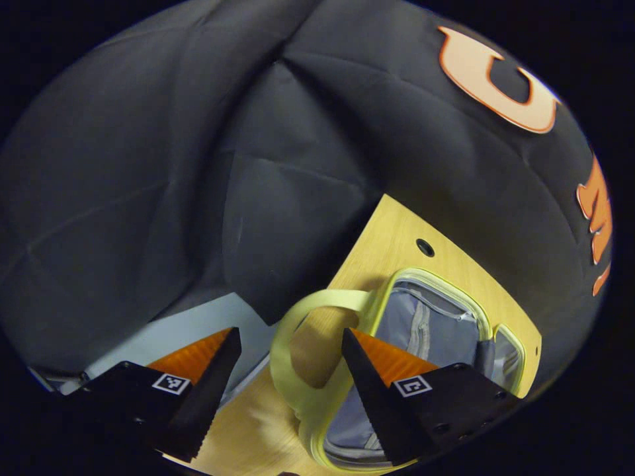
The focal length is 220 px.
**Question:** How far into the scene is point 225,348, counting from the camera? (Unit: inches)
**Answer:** Around 4 inches.

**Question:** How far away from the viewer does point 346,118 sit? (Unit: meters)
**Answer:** Roughly 0.45 meters.

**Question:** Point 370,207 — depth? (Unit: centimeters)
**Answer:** The depth is 64 centimeters.

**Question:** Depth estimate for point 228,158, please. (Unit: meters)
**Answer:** Close to 0.49 meters.

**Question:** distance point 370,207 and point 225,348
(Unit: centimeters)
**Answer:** About 61 centimeters, straight-line.

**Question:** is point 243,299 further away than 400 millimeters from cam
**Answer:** Yes.

